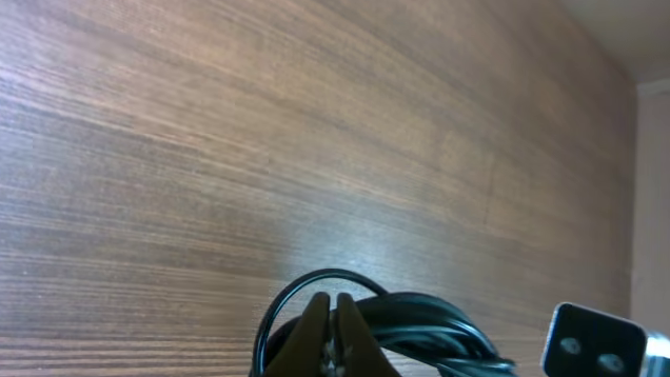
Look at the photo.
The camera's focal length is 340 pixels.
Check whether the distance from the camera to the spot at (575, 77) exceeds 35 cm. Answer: yep
